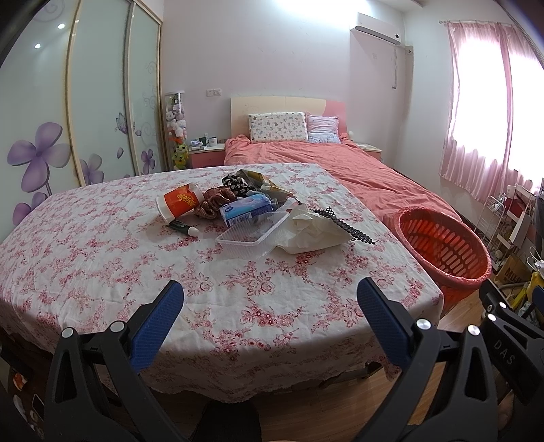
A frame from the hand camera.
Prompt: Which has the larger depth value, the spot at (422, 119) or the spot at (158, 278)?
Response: spot at (422, 119)

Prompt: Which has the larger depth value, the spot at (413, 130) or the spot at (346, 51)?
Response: spot at (413, 130)

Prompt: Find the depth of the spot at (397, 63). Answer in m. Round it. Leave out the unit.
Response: 2.1

